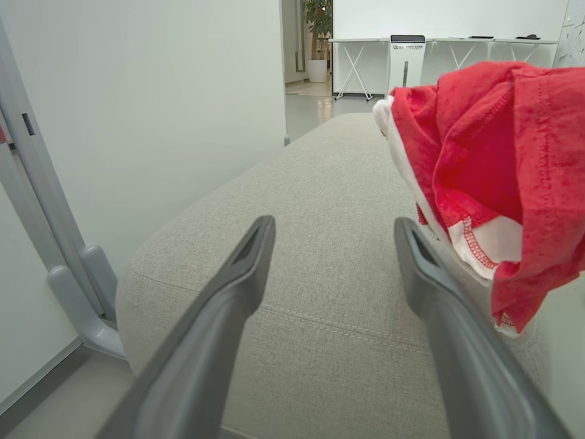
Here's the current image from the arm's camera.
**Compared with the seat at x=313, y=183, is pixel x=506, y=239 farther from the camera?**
nope

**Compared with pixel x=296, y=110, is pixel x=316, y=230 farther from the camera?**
nope

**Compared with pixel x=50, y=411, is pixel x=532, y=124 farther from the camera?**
nope

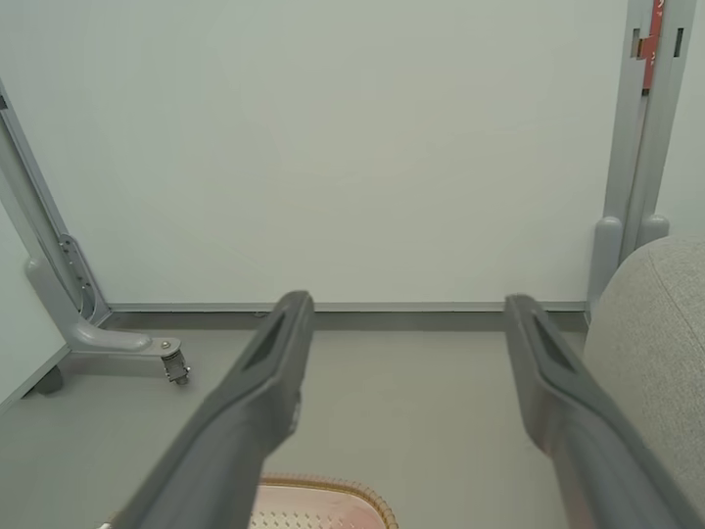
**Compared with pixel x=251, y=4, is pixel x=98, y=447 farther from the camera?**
yep

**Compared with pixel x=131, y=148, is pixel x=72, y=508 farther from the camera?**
nope

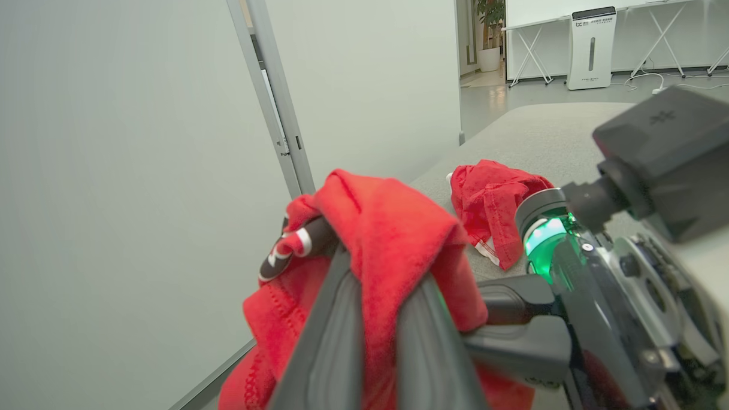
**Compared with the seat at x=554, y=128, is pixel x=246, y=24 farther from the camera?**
nope

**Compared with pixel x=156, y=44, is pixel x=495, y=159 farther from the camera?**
yep

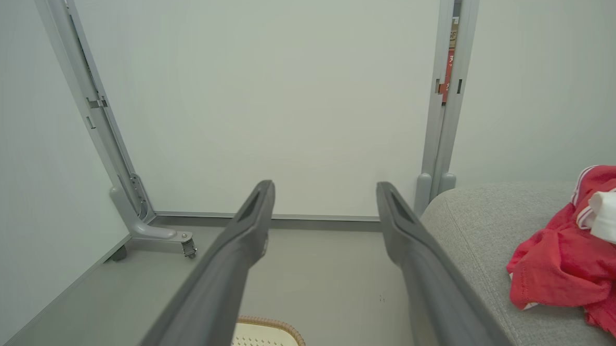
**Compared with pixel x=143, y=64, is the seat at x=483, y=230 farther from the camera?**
nope

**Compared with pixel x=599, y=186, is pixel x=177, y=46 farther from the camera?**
yep

